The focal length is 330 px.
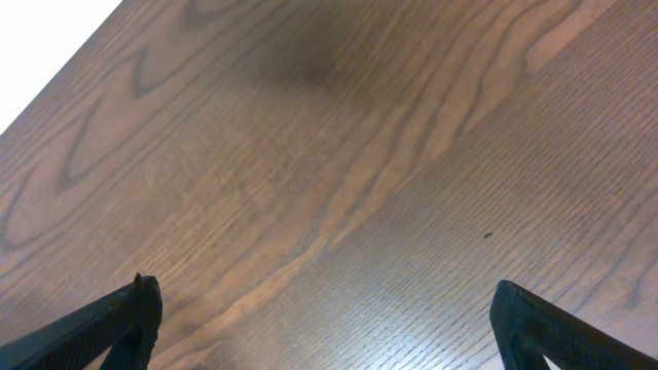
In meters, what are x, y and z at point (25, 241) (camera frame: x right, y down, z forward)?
(-0.340, 0.065, 0.373)

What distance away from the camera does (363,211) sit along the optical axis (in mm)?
294

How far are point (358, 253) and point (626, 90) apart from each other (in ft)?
0.81

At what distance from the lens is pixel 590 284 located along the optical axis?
0.832 feet

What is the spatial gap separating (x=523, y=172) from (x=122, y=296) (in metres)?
0.28

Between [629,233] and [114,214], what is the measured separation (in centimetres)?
46.4

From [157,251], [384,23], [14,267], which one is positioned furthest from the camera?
[14,267]

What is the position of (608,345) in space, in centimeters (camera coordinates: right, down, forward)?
(5.2, 3.0, 6.1)

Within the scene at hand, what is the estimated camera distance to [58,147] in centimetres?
37.1

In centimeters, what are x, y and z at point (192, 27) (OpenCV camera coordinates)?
(-13.7, -16.1, 34.2)

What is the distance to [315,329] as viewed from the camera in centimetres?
29.8

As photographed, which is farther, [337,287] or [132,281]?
[132,281]

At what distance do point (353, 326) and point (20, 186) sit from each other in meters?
0.40

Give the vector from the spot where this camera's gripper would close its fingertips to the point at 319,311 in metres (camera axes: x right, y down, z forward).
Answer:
(-0.006, 0.080, 0.203)

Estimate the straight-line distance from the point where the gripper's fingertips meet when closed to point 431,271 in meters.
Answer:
0.21

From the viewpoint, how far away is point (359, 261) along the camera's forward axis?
29.3 centimetres

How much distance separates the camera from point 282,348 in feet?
0.99

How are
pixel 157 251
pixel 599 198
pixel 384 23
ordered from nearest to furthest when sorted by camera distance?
pixel 599 198 < pixel 384 23 < pixel 157 251

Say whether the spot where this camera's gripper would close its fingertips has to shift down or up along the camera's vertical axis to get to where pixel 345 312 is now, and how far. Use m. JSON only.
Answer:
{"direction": "down", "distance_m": 0.079}

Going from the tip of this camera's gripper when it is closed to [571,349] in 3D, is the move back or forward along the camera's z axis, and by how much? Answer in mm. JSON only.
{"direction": "back", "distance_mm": 29}

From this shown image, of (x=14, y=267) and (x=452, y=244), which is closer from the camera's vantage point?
(x=452, y=244)

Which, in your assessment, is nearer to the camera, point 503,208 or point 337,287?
point 503,208

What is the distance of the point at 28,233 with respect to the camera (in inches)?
14.68

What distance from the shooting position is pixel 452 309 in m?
0.27

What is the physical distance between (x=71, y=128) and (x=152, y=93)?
0.359 ft

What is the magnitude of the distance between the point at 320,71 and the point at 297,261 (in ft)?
0.58

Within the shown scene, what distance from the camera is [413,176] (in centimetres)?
28.6
